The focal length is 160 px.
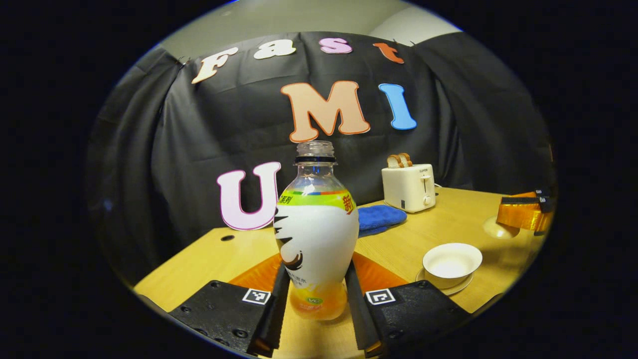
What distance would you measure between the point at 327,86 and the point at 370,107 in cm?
24.5

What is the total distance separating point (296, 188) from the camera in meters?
0.096

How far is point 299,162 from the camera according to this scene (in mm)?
105

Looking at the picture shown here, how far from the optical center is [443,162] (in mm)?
757

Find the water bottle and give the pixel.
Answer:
[315,239]

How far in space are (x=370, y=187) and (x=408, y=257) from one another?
0.521 metres

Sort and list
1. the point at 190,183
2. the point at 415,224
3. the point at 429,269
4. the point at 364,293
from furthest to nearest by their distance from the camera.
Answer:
the point at 190,183, the point at 415,224, the point at 429,269, the point at 364,293

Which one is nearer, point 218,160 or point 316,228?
point 316,228

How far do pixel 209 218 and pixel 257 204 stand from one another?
266 mm

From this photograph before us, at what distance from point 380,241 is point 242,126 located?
0.736 m

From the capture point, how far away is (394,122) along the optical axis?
71.1 cm

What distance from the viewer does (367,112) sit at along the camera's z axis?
2.270 ft

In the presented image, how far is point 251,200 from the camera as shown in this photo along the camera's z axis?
67.7 cm

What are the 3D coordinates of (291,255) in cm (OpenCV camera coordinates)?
(-1.7, 5.1, 8.8)

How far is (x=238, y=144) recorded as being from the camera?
0.643m

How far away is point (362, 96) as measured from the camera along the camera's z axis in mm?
676

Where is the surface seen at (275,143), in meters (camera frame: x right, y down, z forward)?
(-0.195, -0.191, 0.662)

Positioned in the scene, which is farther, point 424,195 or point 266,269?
point 424,195
